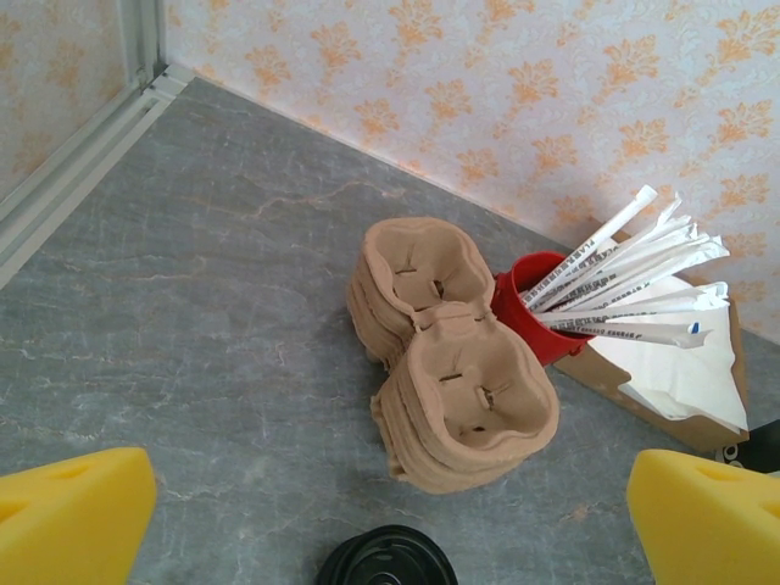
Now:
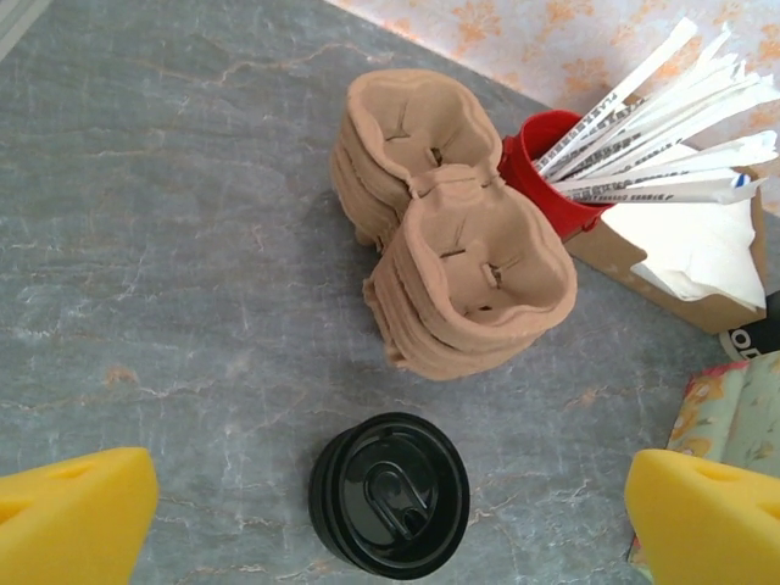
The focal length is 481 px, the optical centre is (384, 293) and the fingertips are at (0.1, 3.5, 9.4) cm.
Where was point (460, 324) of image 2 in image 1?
[453, 448]
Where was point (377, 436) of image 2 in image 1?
[377, 547]
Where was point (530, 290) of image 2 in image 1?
[518, 415]
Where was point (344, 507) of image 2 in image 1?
out of view
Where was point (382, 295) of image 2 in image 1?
[387, 413]
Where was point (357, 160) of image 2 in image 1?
[370, 295]
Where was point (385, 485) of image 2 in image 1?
out of view
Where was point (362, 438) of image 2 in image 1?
[364, 548]
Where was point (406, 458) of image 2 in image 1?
[404, 570]
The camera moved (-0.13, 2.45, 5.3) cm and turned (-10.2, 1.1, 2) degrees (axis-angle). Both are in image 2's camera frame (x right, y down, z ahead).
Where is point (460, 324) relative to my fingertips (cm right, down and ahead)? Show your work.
Same point in image 1: (453, 448)
Lens distortion: small
Corrected for the turn = (453, 448) rotated by (10.2, -1.1, -2) degrees = (445, 355)
Shift in y = 355 − 324 = 31 px
Pixels from centre = 355 − 293 = 62 px
Depth = (focal length × move down − pixels from centre × move ahead) / shift = (481 × 2.45 − 62 × 5.3) / 31 = (1178.45 − 328.6) / 31 = 849.85 / 31 = 27.4 cm
Right of the camera = (x − centre x) × depth / focal length = (460 − 384) × 27.4 / 481 = 4.3 cm
Down from the camera = (y − centre y) × depth / focal length = (324 − 293) × 27.4 / 481 = 1.8 cm
Offset = (right, down, depth) − fingertips = (4.3, 1.8, 27.4) − (0.1, 3.5, 9.4) = (4.2, -1.7, 18.0) cm
Between the fingers? no
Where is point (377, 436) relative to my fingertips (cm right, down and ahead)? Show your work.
Same point in image 1: (377, 547)
Lens distortion: small, but the point shifts too little to triangulate reliably
Depth by eye ≈ 29.7 cm
Right of the camera = (x − centre x) × depth / focal length = (377 − 384) × 29.7 / 481 = -0.4 cm
Down from the camera = (y − centre y) × depth / focal length = (436 − 293) × 29.7 / 481 = 8.8 cm
Offset = (right, down, depth) − fingertips = (-0.4, 8.8, 29.7) − (0.1, 3.5, 9.4) = (-0.5, 5.3, 20.3) cm
Between the fingers? no
